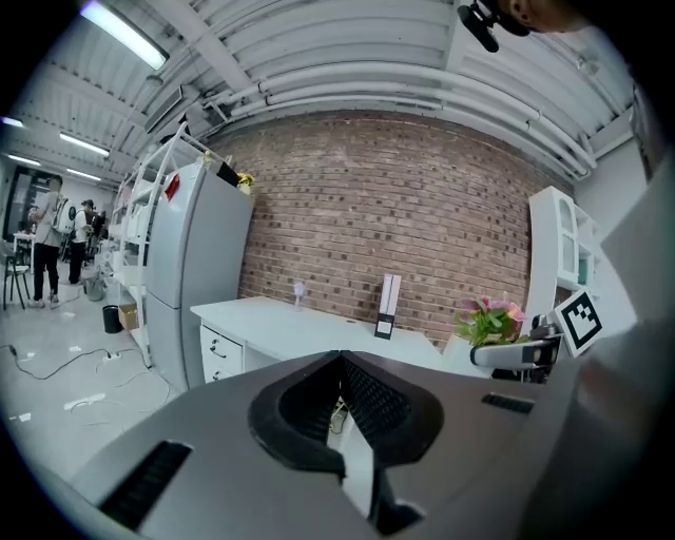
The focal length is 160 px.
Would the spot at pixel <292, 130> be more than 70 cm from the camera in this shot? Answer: Yes
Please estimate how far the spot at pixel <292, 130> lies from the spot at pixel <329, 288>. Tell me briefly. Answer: About 153.9 cm, straight-line.
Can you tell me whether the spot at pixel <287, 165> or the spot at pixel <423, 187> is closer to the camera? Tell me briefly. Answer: Closer: the spot at pixel <423, 187>
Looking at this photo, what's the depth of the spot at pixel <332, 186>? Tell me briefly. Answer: 111.8 cm.
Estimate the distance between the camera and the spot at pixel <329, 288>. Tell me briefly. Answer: Depth: 109.7 cm.
